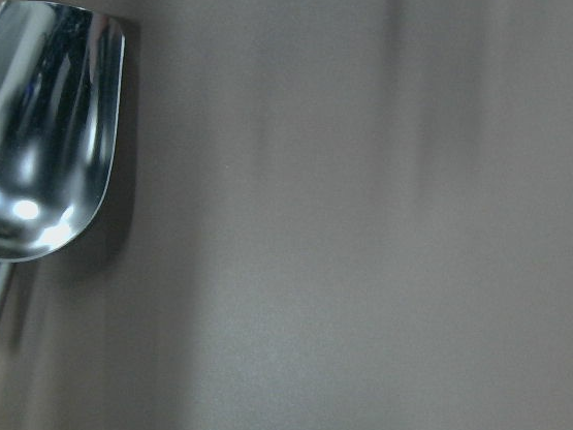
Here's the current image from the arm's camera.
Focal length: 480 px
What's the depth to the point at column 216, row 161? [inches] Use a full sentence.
The point at column 216, row 161 is at a depth of 11.5 in.
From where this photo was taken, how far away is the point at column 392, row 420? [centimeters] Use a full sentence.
The distance from the camera to the point at column 392, row 420 is 31.2 cm.
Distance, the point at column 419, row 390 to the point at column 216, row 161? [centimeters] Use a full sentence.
The estimated distance from the point at column 216, row 161 to the point at column 419, row 390 is 19.6 cm.
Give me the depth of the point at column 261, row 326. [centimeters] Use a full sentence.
From the lens, the point at column 261, row 326 is about 30.5 cm away.
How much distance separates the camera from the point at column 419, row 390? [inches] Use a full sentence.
The point at column 419, row 390 appears at a camera distance of 12.2 in.
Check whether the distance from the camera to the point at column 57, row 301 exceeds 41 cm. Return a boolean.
false
